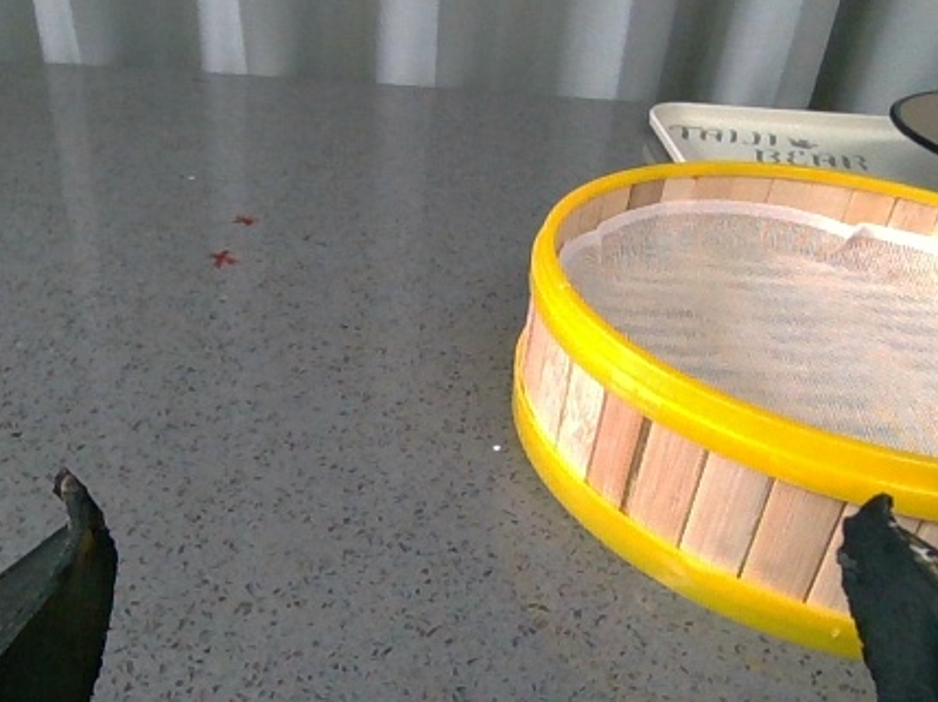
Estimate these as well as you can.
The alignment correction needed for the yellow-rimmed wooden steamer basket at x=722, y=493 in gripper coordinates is 3.2 in to the right and 3.1 in down.
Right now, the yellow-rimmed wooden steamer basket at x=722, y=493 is 6.1 in from the gripper tips.
